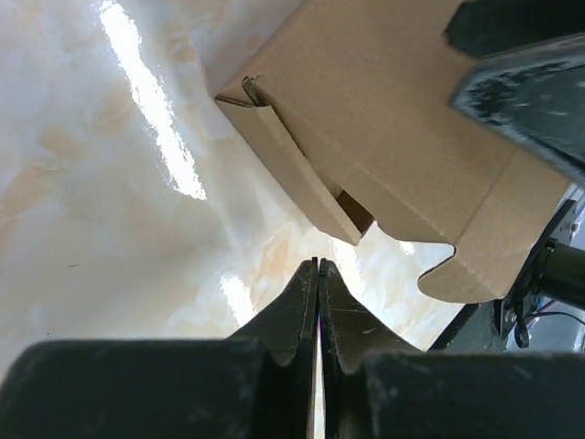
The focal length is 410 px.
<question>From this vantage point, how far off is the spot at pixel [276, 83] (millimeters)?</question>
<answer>127 millimeters</answer>
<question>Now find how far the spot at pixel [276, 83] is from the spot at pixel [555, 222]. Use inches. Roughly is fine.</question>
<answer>18 inches</answer>
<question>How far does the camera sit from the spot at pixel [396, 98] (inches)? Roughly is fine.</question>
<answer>5 inches</answer>
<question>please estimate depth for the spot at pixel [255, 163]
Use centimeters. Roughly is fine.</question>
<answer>16 centimeters</answer>
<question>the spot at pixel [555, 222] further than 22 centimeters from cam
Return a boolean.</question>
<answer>True</answer>
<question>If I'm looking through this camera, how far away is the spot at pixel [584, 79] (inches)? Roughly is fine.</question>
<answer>3 inches</answer>
